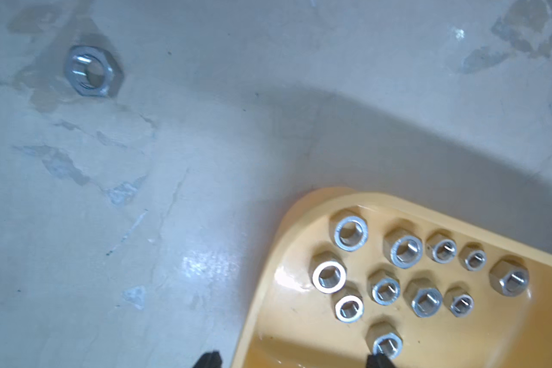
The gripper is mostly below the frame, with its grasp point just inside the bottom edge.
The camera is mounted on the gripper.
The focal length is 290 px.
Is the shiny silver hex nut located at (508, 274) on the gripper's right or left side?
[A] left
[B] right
[B] right
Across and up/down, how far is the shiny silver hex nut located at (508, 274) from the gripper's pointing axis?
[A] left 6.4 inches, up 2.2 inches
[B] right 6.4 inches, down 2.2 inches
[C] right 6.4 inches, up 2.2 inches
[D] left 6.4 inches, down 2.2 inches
[B] right 6.4 inches, down 2.2 inches
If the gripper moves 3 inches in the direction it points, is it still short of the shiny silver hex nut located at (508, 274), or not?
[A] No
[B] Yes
[B] Yes
